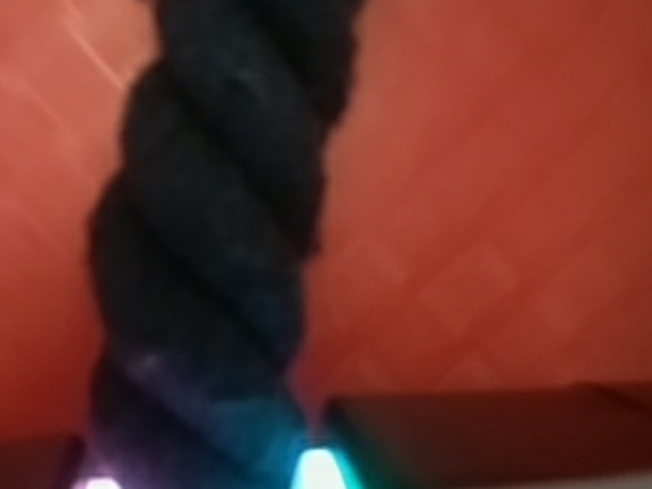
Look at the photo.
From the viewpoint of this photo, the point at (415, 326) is 81 millimetres away.
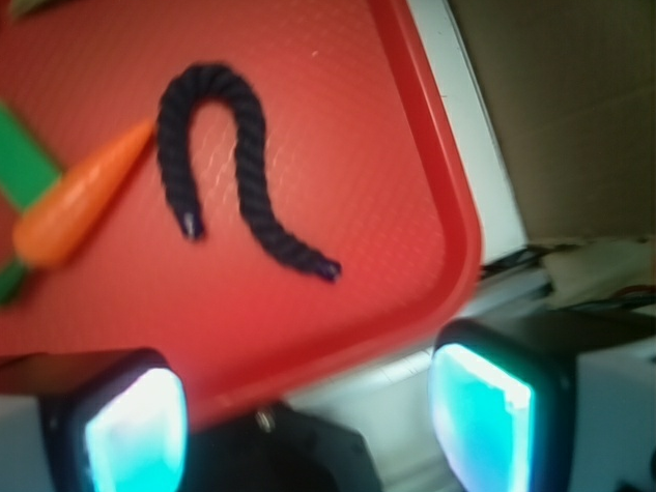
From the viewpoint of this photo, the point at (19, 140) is 163 millimetres away.
